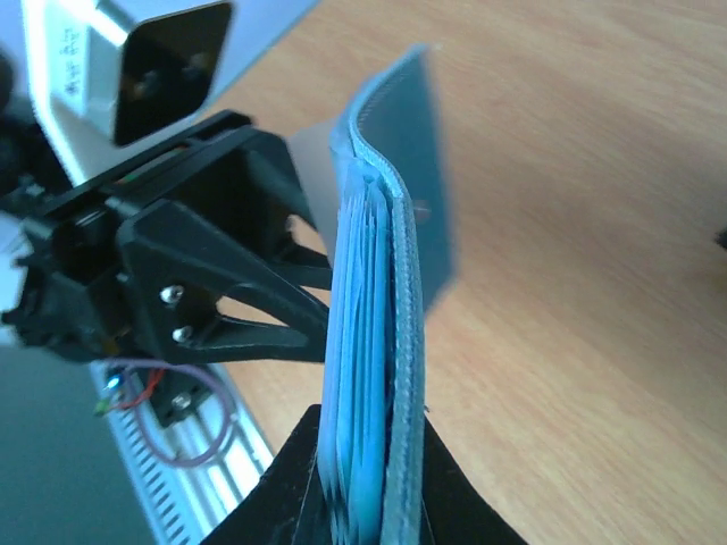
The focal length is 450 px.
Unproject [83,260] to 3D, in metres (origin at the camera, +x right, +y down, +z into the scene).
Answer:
(-0.088, -0.003, 0.141)

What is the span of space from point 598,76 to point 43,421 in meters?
0.680

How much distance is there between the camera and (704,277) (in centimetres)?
32.0

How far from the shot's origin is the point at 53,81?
12.9cm

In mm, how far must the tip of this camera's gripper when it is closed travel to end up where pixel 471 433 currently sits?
275

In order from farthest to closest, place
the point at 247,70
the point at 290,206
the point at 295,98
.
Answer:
the point at 247,70 > the point at 295,98 > the point at 290,206

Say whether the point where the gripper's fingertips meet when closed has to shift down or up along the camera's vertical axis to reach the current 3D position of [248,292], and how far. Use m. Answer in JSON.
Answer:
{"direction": "up", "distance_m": 0.027}

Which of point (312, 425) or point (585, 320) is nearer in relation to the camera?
point (312, 425)

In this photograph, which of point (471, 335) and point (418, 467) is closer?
point (418, 467)

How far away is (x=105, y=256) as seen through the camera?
5.77 inches

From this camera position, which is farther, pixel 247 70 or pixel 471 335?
pixel 247 70

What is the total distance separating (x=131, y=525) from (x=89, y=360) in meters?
0.165

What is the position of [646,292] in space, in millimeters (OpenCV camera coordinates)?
(214, 17, 331)

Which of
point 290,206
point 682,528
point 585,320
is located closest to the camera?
point 290,206

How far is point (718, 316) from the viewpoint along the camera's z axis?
310 mm

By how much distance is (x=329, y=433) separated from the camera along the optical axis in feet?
0.230

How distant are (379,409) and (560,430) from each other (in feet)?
0.996

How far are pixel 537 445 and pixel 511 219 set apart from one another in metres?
0.184

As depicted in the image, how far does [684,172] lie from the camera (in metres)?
0.351

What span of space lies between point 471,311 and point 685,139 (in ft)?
0.731

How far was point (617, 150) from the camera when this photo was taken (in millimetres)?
376

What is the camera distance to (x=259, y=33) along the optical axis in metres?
0.627

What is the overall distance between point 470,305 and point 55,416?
18.53 inches

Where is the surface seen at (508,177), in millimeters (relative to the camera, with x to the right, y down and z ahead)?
(134, -83, 403)

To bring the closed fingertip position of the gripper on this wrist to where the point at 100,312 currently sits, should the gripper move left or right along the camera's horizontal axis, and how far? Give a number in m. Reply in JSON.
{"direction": "left", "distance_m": 0.087}

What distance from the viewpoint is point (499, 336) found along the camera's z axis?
358 mm

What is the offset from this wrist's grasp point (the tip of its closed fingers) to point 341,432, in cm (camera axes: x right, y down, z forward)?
(-0.4, -0.9, -2.7)
